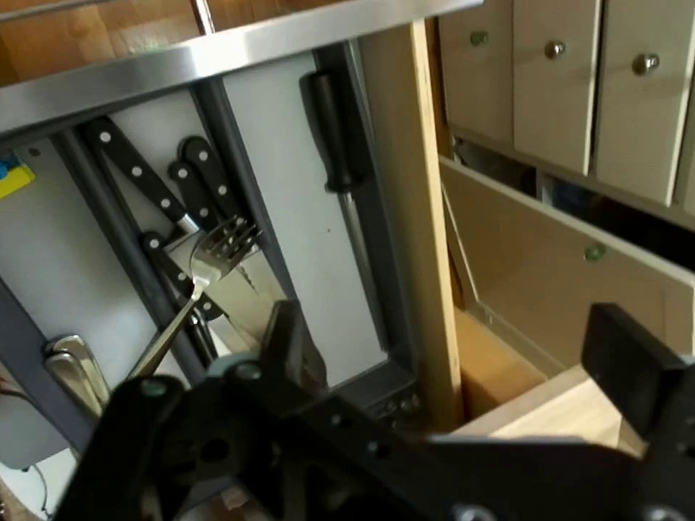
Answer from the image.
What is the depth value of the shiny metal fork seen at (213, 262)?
Its depth is about 469 millimeters.

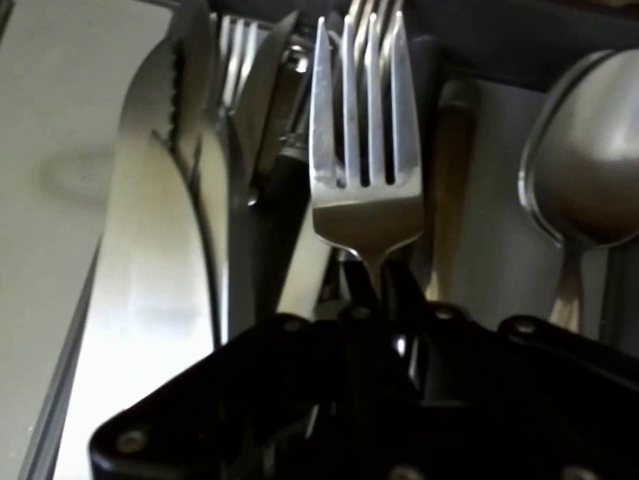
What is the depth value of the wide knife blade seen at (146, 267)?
Its depth is about 185 millimeters.

